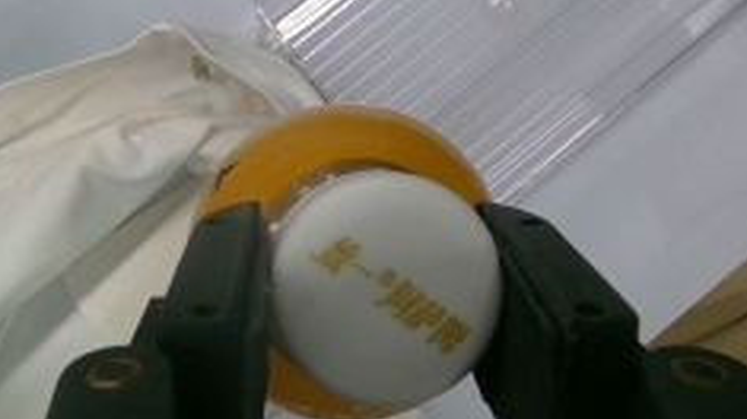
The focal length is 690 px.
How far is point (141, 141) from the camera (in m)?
0.32
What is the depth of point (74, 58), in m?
0.40
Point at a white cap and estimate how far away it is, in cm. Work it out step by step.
Pixel: (383, 246)
Endpoints: (386, 172), (386, 404)
Size in the image = 404 - 172 = 232 px
Actual size: about 3.1 cm
Distance from the camera = focal length * actual size / size in the image = 690 * 3.1 / 232 = 9.2 cm
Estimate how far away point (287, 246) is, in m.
0.09
